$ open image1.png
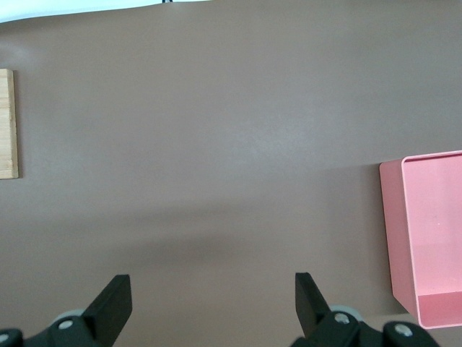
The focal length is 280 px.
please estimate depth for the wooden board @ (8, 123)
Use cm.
~60.3 cm.
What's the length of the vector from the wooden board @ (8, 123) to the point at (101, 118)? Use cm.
~19.8 cm.
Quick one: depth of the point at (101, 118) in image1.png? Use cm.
~61.4 cm.
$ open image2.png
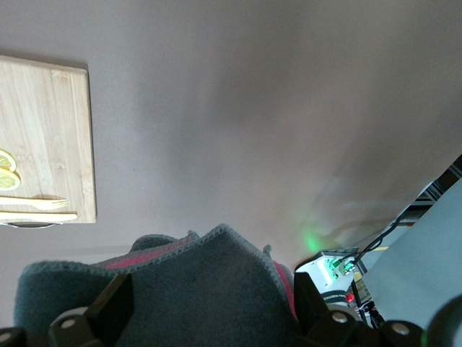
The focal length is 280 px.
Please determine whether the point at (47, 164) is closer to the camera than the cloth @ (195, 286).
No.
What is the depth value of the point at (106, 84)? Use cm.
~40.5 cm.
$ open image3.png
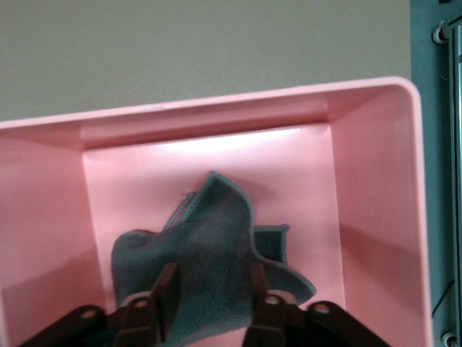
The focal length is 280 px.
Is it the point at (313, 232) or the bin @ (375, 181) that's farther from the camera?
The point at (313, 232).
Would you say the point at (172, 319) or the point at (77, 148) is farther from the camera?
The point at (77, 148).
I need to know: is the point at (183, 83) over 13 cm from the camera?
Yes.
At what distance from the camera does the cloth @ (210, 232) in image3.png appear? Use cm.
~21.5 cm.
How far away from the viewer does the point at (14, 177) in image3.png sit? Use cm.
~16.9 cm.
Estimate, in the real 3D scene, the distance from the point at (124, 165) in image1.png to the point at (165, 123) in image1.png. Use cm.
~13.2 cm.
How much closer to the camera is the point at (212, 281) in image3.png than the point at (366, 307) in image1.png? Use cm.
41.8 cm.
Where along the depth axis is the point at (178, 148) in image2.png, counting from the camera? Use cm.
~51.2 cm.
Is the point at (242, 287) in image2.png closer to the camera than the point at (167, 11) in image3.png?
Yes.
